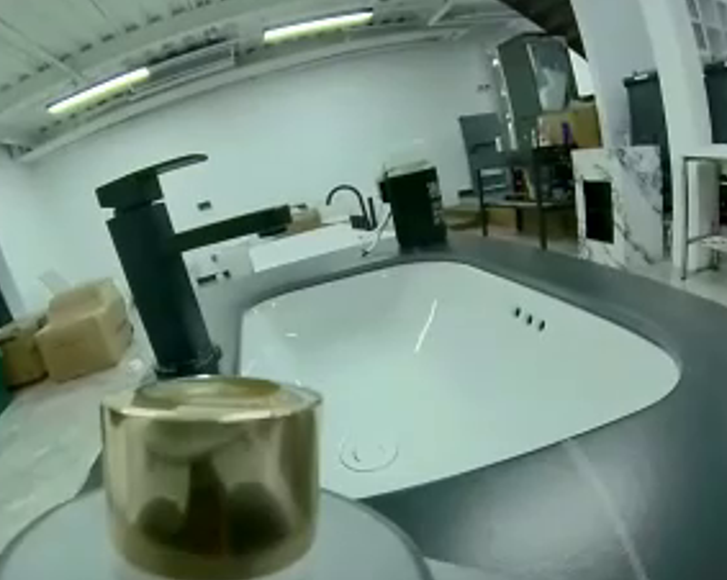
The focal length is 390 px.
Measured from the camera, the farther of the gold cap @ (211, 494) and the white basin @ (468, 355) is the white basin.
In this image, the depth of pixel (258, 39) is roughly 14.5 feet.
The distance from the camera to pixel (73, 388) is 7.7 feet.
Along the camera's viewing axis, pixel (522, 150) is 13.4 feet out.
Relative to the camera, pixel (39, 168) sits at a depth of 13.5 feet.
Of pixel (127, 209) and pixel (114, 60), the shallower in depth is pixel (127, 209).
Seen from the camera, pixel (340, 129) lies at a depth of 17.5 feet.
